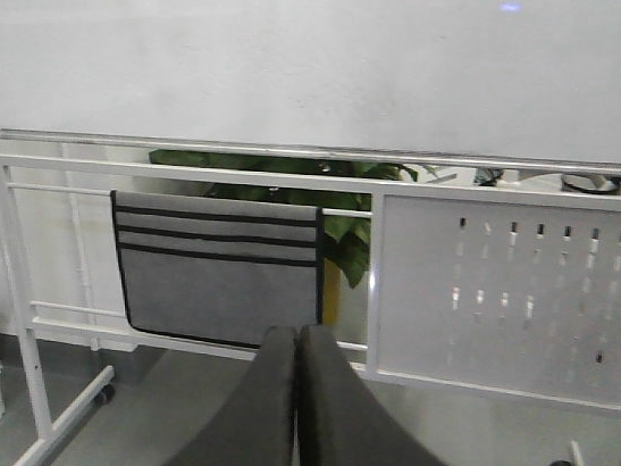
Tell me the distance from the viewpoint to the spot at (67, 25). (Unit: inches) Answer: 37.7 in from the camera.
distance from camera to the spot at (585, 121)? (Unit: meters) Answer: The spot at (585, 121) sits about 0.837 m away.
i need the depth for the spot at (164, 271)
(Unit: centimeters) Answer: I'd estimate 107.1 cm.
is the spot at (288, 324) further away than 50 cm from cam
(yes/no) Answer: yes
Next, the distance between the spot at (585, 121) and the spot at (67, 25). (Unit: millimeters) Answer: That's roughly 850 mm.
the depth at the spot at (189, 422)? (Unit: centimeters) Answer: 153.7 cm from the camera.
